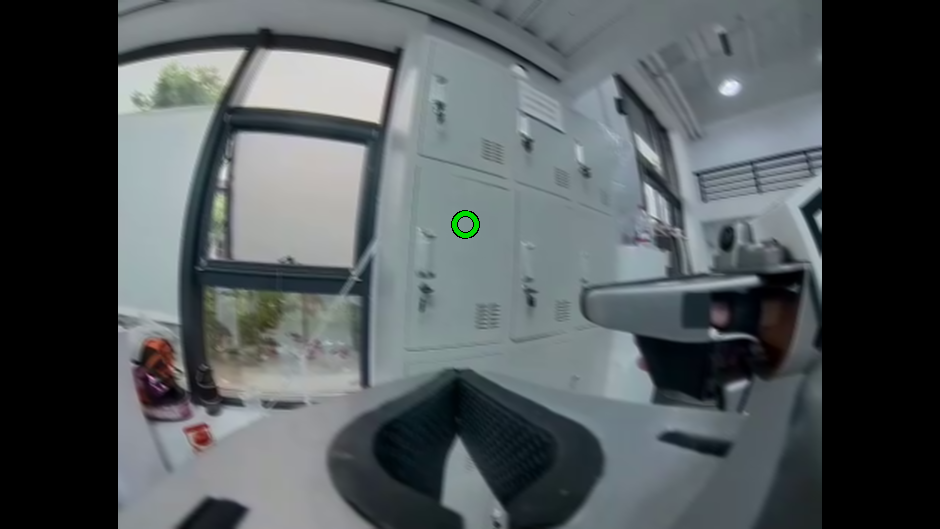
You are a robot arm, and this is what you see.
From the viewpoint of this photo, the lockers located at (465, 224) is 54.7 cm away.
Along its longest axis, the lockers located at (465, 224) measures 43.7 cm.
